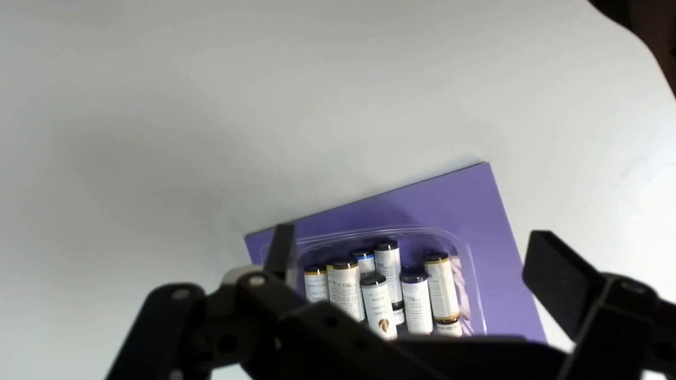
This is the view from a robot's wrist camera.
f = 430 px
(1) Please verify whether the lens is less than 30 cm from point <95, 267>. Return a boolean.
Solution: False
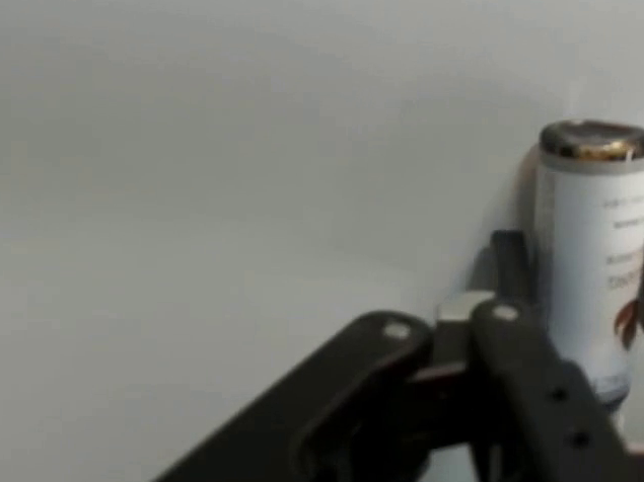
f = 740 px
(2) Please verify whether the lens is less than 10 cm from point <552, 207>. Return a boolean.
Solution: False
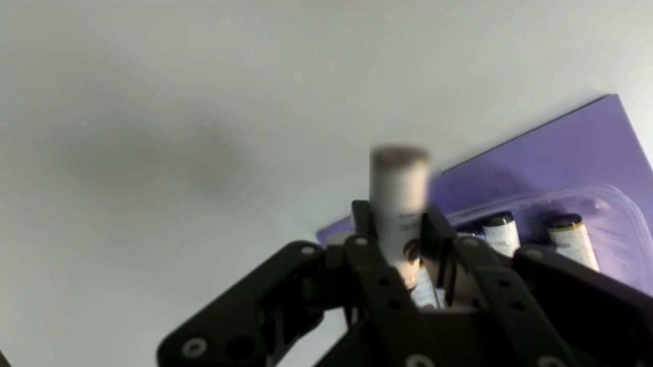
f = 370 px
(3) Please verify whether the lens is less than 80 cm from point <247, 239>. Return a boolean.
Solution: True
